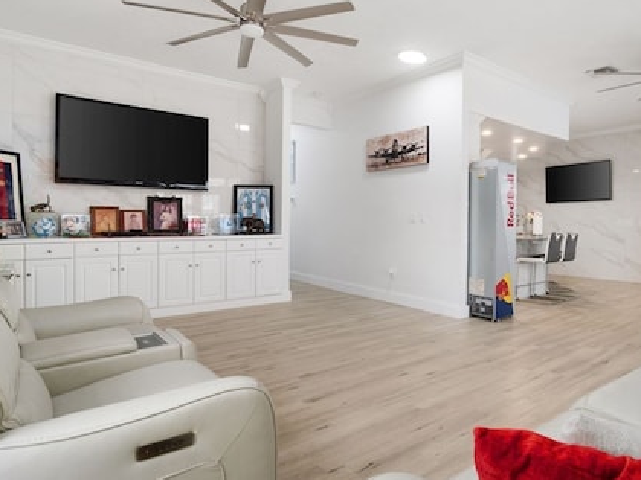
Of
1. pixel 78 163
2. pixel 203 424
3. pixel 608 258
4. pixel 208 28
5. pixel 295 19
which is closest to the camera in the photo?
pixel 203 424

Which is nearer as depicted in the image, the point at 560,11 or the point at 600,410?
the point at 600,410

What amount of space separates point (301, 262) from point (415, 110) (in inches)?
131

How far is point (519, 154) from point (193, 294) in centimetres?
598

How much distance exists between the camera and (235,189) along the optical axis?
18.3 feet

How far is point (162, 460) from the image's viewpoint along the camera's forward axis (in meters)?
1.11

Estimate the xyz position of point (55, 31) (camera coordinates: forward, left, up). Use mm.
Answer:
(4306, 2426, 1973)

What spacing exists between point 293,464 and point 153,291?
3304 mm

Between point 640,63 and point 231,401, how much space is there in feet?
17.0

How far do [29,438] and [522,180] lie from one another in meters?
9.16

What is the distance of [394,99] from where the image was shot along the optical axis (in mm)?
5128

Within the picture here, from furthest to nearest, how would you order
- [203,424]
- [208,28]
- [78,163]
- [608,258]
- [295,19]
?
1. [608,258]
2. [78,163]
3. [208,28]
4. [295,19]
5. [203,424]

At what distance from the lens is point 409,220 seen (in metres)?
4.94

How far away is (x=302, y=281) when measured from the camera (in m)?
7.03

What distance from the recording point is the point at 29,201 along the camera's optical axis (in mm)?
4673

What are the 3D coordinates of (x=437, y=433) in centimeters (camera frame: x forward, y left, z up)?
(202, -59, -97)

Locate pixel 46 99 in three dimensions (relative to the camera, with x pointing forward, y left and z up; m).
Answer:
(4.70, 2.72, 1.44)

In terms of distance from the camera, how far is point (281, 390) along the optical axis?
104 inches

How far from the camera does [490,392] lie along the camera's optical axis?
245cm

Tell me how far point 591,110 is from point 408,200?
360 cm

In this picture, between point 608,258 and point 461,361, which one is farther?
point 608,258

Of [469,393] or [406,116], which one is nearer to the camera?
[469,393]

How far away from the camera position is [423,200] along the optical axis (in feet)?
15.6
